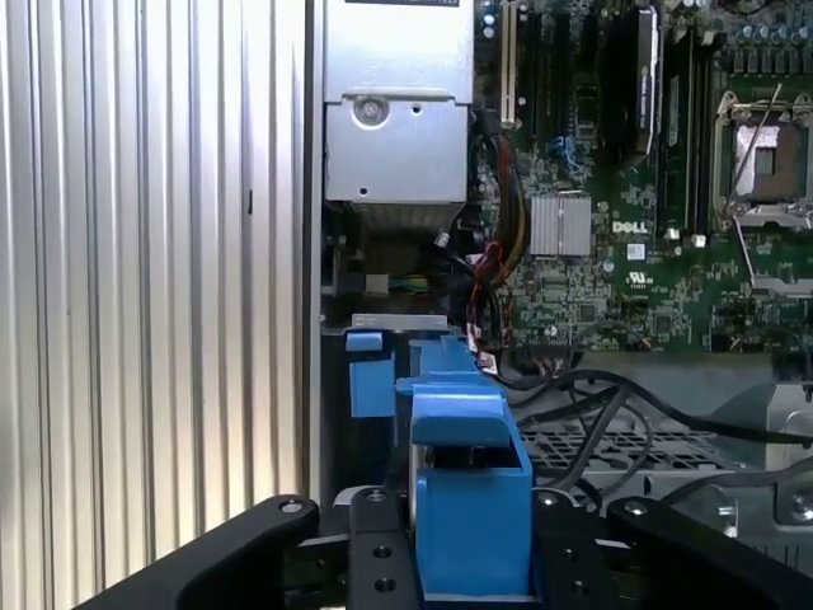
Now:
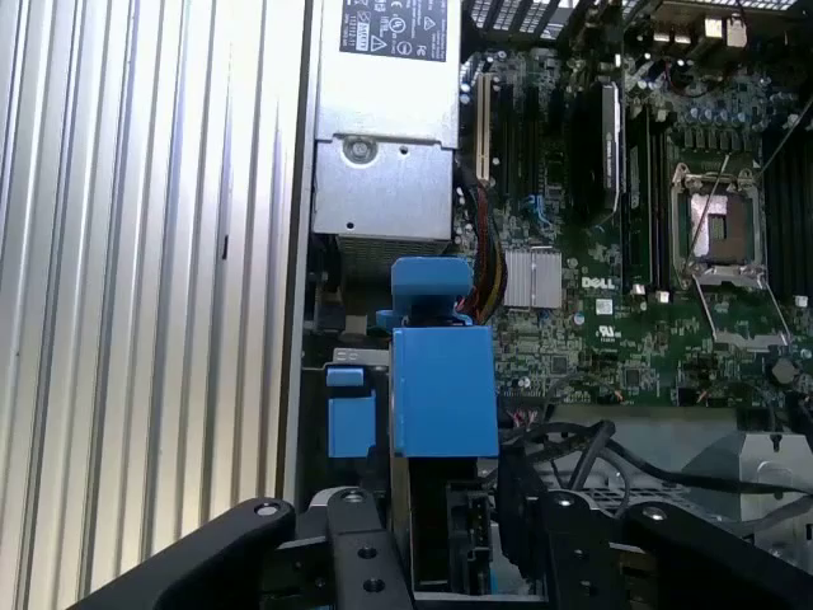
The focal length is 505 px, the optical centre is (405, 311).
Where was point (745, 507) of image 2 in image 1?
[770, 456]
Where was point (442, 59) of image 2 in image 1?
[455, 4]
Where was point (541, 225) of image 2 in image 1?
[570, 168]
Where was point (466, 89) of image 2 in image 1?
[490, 21]
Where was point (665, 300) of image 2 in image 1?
[701, 244]
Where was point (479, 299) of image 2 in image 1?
[502, 252]
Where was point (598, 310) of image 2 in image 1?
[630, 256]
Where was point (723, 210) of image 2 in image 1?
[773, 142]
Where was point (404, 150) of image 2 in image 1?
[417, 108]
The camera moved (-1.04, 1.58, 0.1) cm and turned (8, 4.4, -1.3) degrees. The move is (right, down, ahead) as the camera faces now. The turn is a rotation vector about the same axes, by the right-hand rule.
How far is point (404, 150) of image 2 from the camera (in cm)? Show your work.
Same point in image 1: (417, 108)
Lens distortion: small
Corrected for the turn = (417, 108) rotated by (-8, -4.4, 1.3) degrees = (382, 186)
Shift in y = 186 − 150 = 36 px
Pixels from centre = 186 − 311 = -125 px
Depth = (focal length × move down − pixels from centre × move ahead) ÷ shift = (505 × 1.58 − (-125) × 0.1) ÷ 36 = (797.9 − (-12.5)) ÷ 36 = 810.4 ÷ 36 = 22.5 cm
